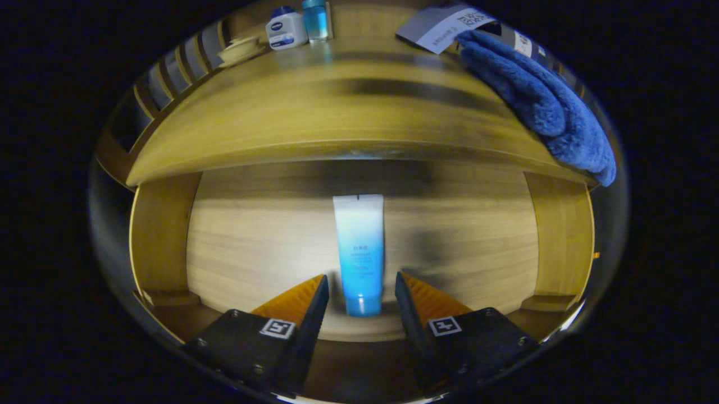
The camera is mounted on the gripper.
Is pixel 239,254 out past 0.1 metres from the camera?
yes
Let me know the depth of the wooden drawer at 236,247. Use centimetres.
17.1 centimetres
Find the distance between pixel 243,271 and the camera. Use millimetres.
165 millimetres
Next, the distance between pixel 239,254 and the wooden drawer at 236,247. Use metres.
0.010 metres
